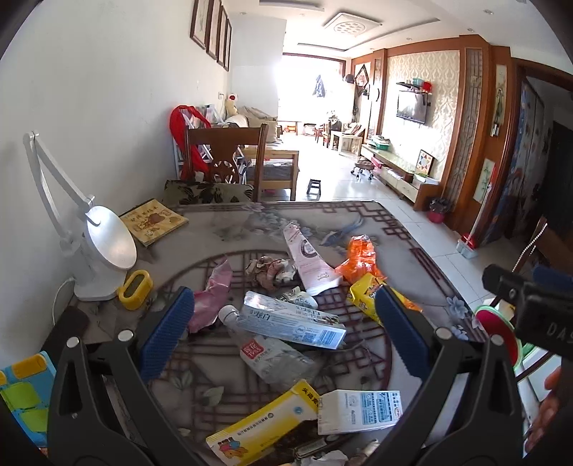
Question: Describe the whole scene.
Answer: A dark patterned table in the foreground is littered with colourful wrappers, small boxes and a clear plastic item, with a white desk lamp at the left. Black gripper fingers come in from the bottom and sides. Behind the table are a wooden chair, a tiled floor, a wall-mounted screen and a bright window at the far end.

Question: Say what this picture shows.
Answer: A robot gripper's dark fingers reach over a table scattered with empty packets, boxes and wrappers in a long, bright room.

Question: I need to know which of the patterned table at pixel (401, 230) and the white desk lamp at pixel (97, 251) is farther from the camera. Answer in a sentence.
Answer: Of the patterned table at pixel (401, 230) and the white desk lamp at pixel (97, 251), the more remote from the camera is the patterned table.

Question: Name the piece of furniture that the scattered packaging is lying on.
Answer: The table

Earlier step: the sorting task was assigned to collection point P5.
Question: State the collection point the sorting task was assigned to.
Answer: The sorting task was assigned to collection point P5.

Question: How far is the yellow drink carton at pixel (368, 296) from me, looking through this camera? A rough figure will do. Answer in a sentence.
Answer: From where the picture was taken, the yellow drink carton at pixel (368, 296) is about 0.35 metres away.

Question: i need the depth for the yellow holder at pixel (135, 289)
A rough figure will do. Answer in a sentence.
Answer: The yellow holder at pixel (135, 289) appears at a camera distance of 0.33 metres.

